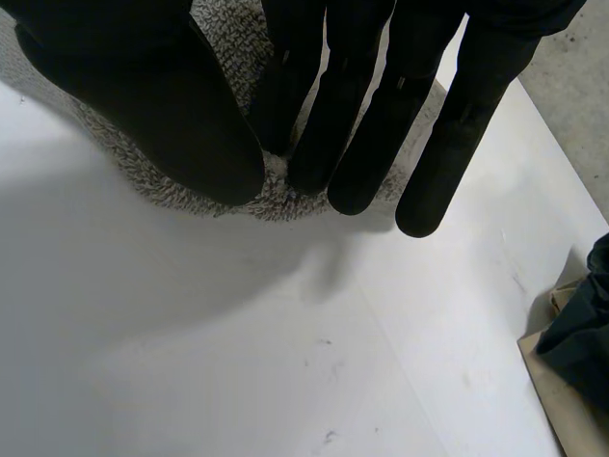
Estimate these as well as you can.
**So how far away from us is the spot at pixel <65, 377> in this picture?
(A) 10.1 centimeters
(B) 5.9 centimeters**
(A) 10.1 centimeters

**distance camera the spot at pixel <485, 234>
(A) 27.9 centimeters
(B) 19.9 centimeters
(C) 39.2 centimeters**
(A) 27.9 centimeters

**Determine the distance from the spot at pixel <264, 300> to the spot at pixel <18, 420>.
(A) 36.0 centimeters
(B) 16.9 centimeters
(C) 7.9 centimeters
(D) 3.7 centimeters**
(C) 7.9 centimeters

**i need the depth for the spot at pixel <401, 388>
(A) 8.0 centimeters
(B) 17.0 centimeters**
(B) 17.0 centimeters

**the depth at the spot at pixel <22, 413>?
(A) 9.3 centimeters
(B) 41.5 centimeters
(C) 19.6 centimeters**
(A) 9.3 centimeters

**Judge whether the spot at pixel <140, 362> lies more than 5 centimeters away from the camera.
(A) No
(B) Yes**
(B) Yes

